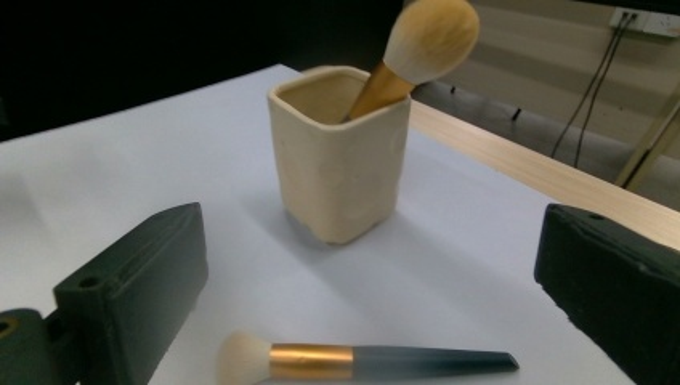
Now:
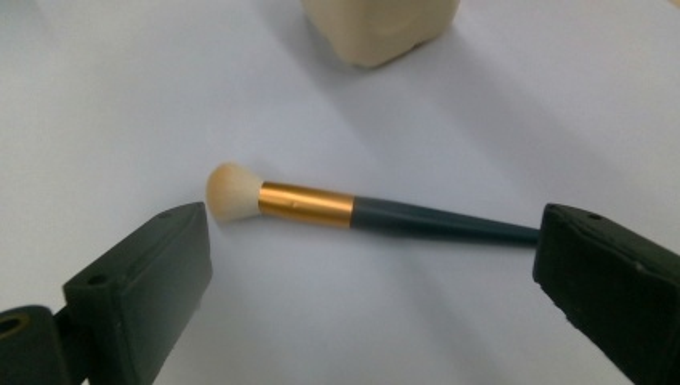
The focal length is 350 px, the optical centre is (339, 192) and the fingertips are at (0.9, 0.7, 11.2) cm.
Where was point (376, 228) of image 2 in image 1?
[375, 373]
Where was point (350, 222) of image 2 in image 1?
[352, 371]
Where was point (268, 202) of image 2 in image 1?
[278, 362]
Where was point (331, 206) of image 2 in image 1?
[334, 358]
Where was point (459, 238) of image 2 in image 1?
[446, 370]
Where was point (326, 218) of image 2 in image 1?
[330, 370]
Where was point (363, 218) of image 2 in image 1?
[362, 366]
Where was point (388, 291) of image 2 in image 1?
out of view
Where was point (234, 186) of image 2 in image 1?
[246, 352]
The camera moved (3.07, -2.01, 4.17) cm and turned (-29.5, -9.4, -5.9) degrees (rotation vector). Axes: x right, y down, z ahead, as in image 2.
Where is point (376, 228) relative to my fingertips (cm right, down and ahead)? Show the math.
Match in image 1: (375, 373)
Lens distortion: small
Without the rotation = (375, 373) rotated by (29.5, 9.4, 5.9) degrees = (420, 186)
Parallax in x = 420 - 376 = 44 px
Pixels from centre = 420 - 339 = 81 px
Depth = (focal length * move right - pixels from centre * move ahead) / parallax = (350 * 3.07 - 81 * 4.17) / 44 = (1074.5 - 337.77) / 44 = 736.73 / 44 = 16.7 cm
Right of the camera = (x - centre x) * depth / focal length = (376 - 339) * 16.7 / 350 = 1.8 cm
Down from the camera = (y - centre y) * depth / focal length = (228 - 192) * 16.7 / 350 = 1.7 cm
Offset = (right, down, depth) - fingertips = (1.8, 1.7, 16.7) - (0.9, 0.7, 11.2) = (0.9, 1.0, 5.5) cm
Between the fingers? no
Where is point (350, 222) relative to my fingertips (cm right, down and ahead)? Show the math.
Match in image 1: (352, 371)
Lens distortion: small
Without the rotation = (352, 371) rotated by (29.5, 9.4, 5.9) degrees = (399, 182)
Parallax in x = 399 - 350 = 49 px
Pixels from centre = 399 - 339 = 60 px
Depth = (focal length * move right - pixels from centre * move ahead) / parallax = (350 * 3.07 - 60 * 4.17) / 49 = (1074.5 - 250.2) / 49 = 824.3 / 49 = 16.8 cm
Right of the camera = (x - centre x) * depth / focal length = (350 - 339) * 16.8 / 350 = 0.5 cm
Down from the camera = (y - centre y) * depth / focal length = (222 - 192) * 16.8 / 350 = 1.4 cm
Offset = (right, down, depth) - fingertips = (0.5, 1.4, 16.8) - (0.9, 0.7, 11.2) = (-0.4, 0.7, 5.6) cm
Between the fingers? no
